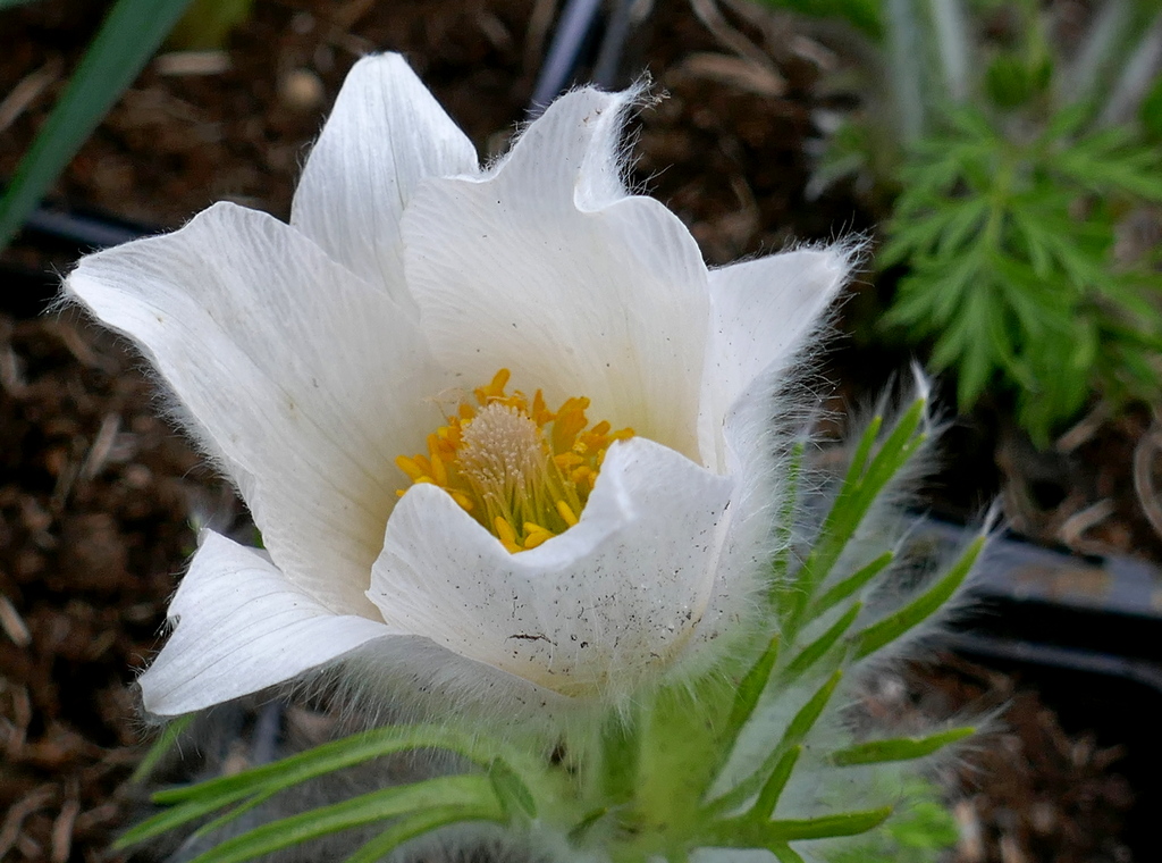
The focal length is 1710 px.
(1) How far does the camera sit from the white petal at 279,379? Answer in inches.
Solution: 5.6
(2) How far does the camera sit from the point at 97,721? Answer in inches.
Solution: 8.0
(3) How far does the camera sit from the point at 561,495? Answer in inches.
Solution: 6.3
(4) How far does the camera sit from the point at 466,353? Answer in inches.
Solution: 6.0
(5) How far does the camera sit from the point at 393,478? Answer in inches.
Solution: 6.1
